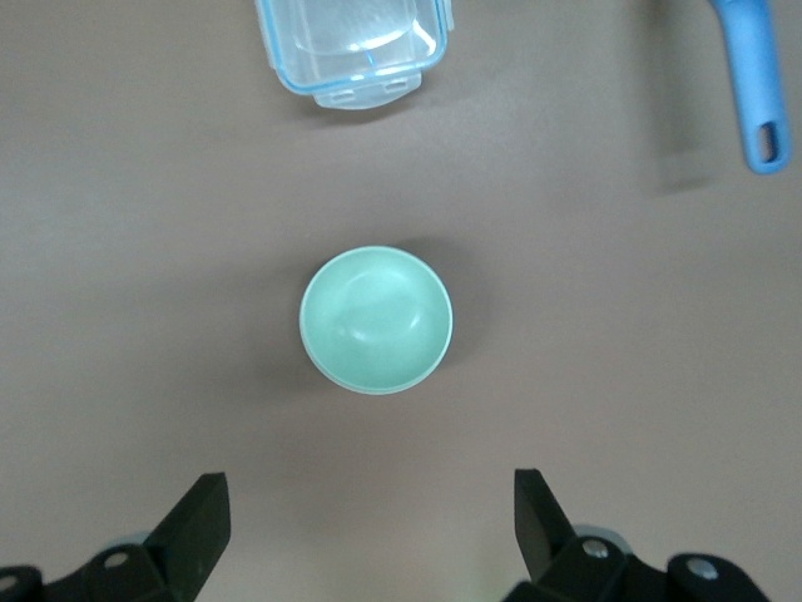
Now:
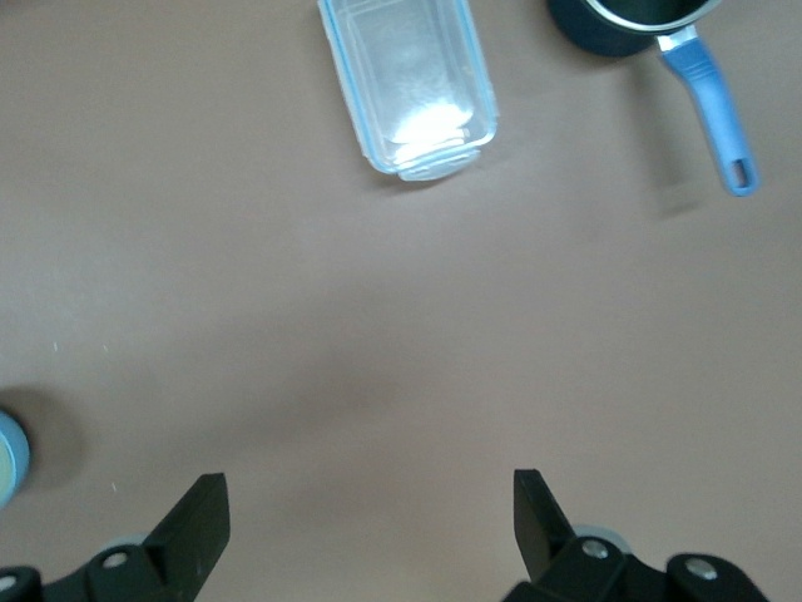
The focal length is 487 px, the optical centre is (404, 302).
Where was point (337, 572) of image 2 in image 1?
[229, 561]
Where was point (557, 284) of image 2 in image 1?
[515, 262]
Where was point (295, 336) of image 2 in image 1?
[188, 291]
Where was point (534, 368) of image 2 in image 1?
[476, 361]
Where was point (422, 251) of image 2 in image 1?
[351, 203]
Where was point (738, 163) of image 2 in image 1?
[768, 128]
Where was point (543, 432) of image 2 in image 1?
[478, 436]
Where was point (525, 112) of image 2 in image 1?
[499, 32]
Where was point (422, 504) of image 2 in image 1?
[330, 500]
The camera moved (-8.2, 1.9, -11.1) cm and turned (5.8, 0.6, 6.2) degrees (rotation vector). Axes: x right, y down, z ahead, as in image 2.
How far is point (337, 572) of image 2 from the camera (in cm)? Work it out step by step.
In image 1: (229, 561)
Lens distortion: small
Corrected for the turn = (229, 561) rotated by (-5.8, -0.6, -6.2) degrees = (245, 649)
Disparity in x = 245 − 337 = -92 px
Pixels from centre = 245 − 404 = -159 px
Depth = (focal length × move right − pixels from centre × move ahead) / disparity = (487 × (-8.2) − (-159) × (-11.1)) / (-92) = (-3993.4 − 1764.9) / (-92) = -5758.3 / (-92) = 62.6 cm
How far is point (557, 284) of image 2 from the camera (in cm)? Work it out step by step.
In image 1: (515, 262)
Lens distortion: small
Corrected for the turn = (515, 262) rotated by (-5.8, -0.6, -6.2) degrees = (507, 300)
Disparity in x = 507 − 557 = -50 px
Pixels from centre = 507 − 404 = 103 px
Depth = (focal length × move right − pixels from centre × move ahead) / disparity = (487 × (-8.2) − 103 × (-11.1)) / (-50) = (-3993.4 − (-1143.3)) / (-50) = -2850.1 / (-50) = 57.0 cm
